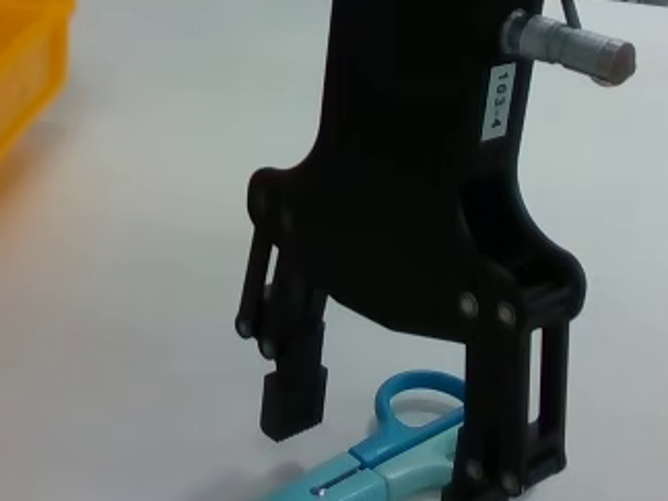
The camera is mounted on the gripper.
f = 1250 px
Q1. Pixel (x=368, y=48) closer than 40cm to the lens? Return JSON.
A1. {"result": true}

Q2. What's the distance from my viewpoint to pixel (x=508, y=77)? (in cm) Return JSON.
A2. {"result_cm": 26.7}

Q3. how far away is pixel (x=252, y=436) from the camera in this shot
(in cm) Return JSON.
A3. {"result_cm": 38.2}

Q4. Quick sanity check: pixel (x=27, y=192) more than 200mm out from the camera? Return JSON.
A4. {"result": true}

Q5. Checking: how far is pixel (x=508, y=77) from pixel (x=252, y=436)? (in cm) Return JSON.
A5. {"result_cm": 16.0}

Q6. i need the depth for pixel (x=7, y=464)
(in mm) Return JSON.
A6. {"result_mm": 357}

